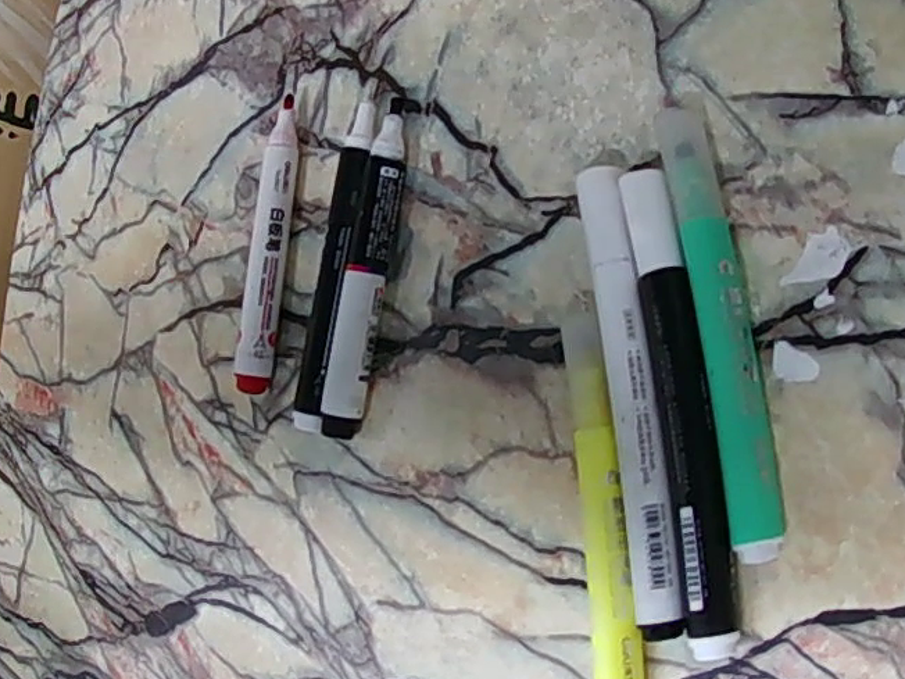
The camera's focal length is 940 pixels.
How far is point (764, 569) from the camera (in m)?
0.24
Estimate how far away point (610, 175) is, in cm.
27.7
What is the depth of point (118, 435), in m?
0.50
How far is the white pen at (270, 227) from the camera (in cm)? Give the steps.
Actual size ≈ 13.3 cm
Edges: (250, 394), (288, 91)
Size in the image = √((288 - 250)² + (394 - 91)²) = 305 px
Distance from the camera = focal length · actual size / size in the image = 940 · 13.3 / 305 = 41.0 cm
